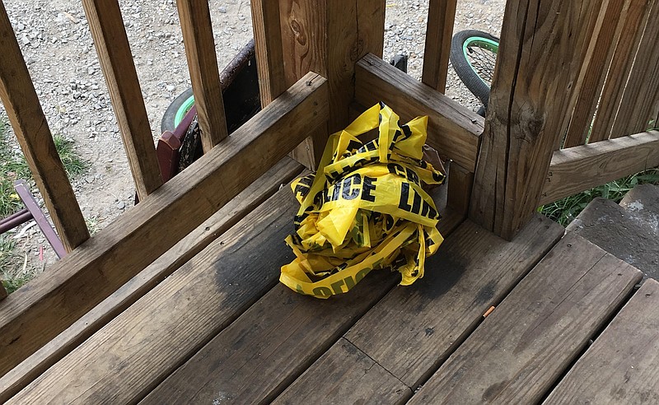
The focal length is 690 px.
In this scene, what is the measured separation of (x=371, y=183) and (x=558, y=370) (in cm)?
65

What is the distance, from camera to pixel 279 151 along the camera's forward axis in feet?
6.31

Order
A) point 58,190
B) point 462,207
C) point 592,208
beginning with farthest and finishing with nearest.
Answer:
point 592,208, point 462,207, point 58,190

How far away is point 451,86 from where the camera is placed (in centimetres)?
384

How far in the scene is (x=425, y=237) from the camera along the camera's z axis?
182cm

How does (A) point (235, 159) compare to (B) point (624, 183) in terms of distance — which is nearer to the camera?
(A) point (235, 159)

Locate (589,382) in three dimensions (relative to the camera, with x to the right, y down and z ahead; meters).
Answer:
(0.64, 0.44, 1.70)

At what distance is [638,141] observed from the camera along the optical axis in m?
2.47

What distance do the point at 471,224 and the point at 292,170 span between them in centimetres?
58

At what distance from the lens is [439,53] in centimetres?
183

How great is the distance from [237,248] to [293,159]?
0.39 metres

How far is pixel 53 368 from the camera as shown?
5.70 feet

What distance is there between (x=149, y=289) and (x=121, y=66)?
0.73m

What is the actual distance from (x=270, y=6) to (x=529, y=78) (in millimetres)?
636

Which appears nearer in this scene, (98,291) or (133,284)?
(98,291)

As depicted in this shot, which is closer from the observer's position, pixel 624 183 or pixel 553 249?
pixel 553 249

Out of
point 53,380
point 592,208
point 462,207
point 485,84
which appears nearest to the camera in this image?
point 53,380

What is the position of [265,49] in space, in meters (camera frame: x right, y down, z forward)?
(-0.16, -0.39, 1.76)

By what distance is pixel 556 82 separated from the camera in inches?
61.5

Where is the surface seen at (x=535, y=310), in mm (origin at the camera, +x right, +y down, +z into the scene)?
(541, 285, 1828)

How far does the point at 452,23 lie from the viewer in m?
1.82

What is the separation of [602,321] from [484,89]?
1.79 m

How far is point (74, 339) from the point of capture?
5.92 ft
